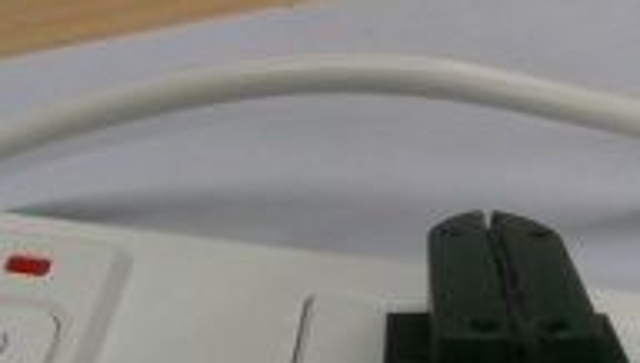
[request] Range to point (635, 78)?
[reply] The camera is 0.181 m from point (635, 78).
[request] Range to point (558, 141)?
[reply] The camera is 0.168 m from point (558, 141).
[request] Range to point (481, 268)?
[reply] The camera is 0.087 m from point (481, 268).
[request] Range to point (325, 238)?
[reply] The camera is 0.154 m from point (325, 238).
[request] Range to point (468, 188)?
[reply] The camera is 0.161 m from point (468, 188).
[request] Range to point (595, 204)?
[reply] The camera is 0.156 m from point (595, 204).
